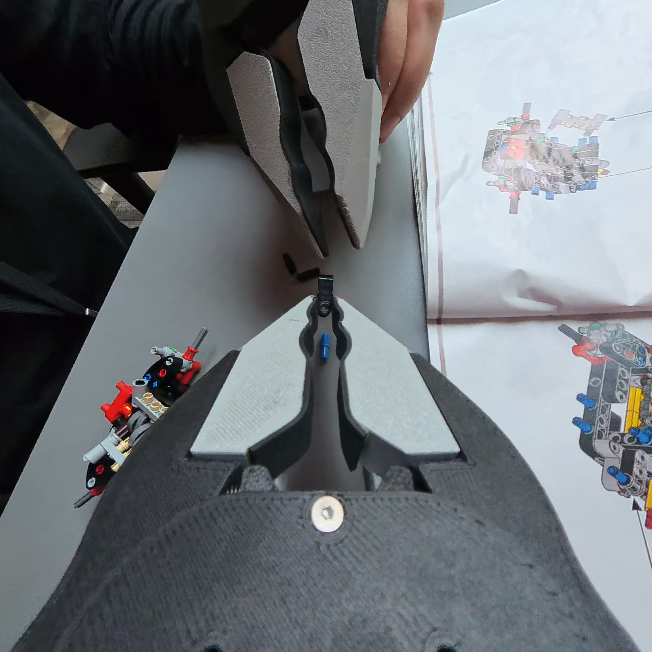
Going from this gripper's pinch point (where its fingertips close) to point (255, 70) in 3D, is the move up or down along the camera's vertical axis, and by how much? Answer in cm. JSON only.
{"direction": "up", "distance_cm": 10.5}

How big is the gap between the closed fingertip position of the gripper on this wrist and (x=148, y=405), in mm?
117

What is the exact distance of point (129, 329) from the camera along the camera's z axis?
0.229m

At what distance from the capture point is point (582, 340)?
12.6 cm

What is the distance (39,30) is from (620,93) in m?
0.451

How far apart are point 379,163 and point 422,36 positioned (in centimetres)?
7.0

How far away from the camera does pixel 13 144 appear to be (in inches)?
8.69

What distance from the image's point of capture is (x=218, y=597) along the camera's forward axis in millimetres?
40

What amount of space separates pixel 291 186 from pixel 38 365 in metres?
0.281

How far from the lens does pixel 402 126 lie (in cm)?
20.7

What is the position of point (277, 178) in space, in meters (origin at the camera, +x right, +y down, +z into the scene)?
(-0.024, -0.072, 0.134)

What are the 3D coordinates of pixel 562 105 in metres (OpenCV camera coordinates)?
(0.144, -0.134, 0.166)

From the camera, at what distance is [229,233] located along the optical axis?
0.229 meters

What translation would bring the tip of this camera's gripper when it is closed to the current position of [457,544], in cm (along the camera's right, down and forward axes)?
(2.3, 5.1, -10.7)

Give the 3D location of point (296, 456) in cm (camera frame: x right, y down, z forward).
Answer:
(-0.8, 3.5, 7.4)

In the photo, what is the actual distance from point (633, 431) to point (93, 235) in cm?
42.0

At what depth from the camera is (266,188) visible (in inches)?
9.11

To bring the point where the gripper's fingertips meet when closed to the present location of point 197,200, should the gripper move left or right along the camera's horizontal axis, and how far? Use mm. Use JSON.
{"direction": "left", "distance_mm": 120}

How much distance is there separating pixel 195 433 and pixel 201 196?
0.833 ft

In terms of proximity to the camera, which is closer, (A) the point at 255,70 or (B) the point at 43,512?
(A) the point at 255,70

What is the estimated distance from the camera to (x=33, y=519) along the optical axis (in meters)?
0.196

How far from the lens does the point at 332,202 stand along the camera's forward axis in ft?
0.673

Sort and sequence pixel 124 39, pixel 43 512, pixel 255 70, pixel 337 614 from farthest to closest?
1. pixel 124 39
2. pixel 43 512
3. pixel 255 70
4. pixel 337 614

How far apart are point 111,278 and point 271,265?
0.692ft

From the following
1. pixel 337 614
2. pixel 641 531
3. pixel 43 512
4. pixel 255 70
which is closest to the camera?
pixel 337 614

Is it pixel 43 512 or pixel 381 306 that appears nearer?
pixel 381 306

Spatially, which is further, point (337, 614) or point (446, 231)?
point (446, 231)
